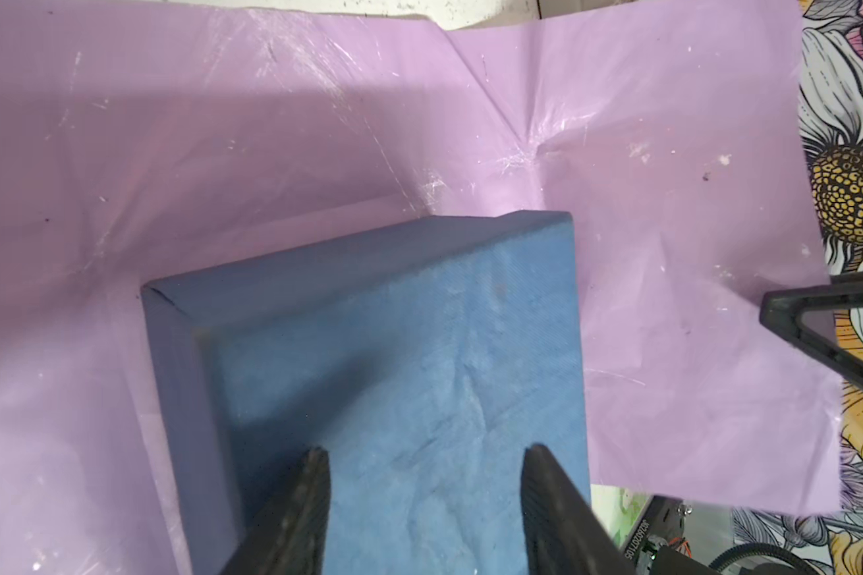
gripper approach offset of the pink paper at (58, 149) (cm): 5.9
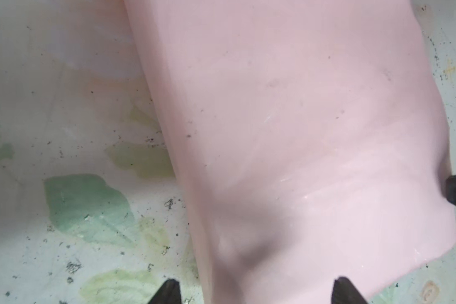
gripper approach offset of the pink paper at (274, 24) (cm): 6.1
